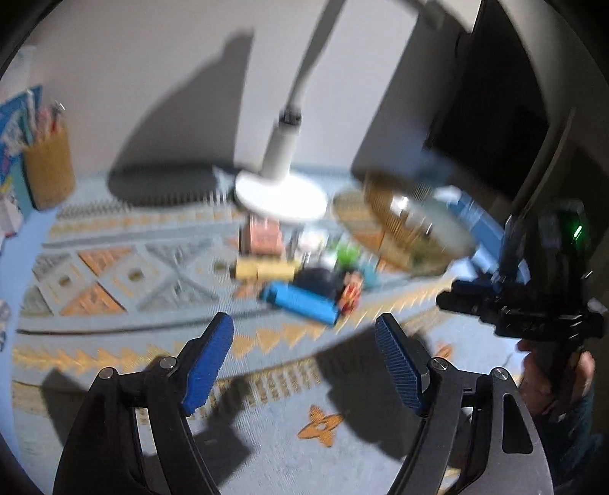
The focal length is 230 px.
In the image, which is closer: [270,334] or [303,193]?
[270,334]

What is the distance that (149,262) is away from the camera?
22.2cm

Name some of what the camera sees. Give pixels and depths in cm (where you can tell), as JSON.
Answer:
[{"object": "yellow block", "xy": [264, 269], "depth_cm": 25.6}, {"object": "pencil cup", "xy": [49, 167]}, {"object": "round woven basket", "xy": [403, 225], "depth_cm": 31.8}, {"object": "blue block", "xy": [300, 303], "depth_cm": 23.6}]

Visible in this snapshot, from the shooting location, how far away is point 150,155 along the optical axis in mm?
322

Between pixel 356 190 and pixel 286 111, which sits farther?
pixel 356 190

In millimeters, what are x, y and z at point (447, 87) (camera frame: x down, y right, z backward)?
(-431, 376, -400)

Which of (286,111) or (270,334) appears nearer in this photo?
(270,334)

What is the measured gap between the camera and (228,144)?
37.4 centimetres

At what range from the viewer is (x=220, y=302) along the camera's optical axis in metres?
0.22

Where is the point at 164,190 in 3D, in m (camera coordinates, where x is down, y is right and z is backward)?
(-0.099, -0.215, -0.313)

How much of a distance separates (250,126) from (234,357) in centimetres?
36.6

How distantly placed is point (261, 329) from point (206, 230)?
149 millimetres

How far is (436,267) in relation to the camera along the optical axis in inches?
15.42

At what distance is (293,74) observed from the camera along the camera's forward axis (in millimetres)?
313

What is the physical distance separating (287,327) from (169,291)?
0.13 meters

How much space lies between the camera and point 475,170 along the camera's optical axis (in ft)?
1.70

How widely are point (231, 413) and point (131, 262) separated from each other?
0.629ft

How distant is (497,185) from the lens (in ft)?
2.10
